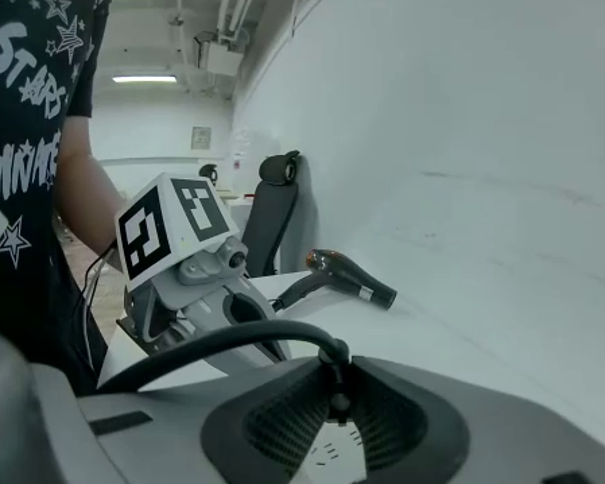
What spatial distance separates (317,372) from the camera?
0.090 metres

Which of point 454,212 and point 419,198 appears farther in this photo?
point 419,198

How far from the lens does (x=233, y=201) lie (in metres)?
1.385

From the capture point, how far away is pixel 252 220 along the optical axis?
116.8cm

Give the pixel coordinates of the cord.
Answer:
(225,340)

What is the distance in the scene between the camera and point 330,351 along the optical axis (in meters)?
0.092

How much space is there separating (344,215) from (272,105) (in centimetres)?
132.8

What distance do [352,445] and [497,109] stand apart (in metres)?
0.533

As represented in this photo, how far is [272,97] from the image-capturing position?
4.913ft

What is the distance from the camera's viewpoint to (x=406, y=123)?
41.8 cm

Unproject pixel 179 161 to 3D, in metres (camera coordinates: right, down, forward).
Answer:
(-2.566, -1.665, 3.955)

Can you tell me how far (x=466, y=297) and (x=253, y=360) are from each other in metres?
0.384

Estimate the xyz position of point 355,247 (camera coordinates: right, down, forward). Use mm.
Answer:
(163, 16, 622)

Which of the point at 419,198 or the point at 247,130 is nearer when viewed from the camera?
the point at 419,198

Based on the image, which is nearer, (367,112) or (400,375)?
(400,375)

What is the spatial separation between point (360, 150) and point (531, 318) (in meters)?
0.598

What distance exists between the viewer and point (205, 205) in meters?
0.168

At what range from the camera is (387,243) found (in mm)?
495
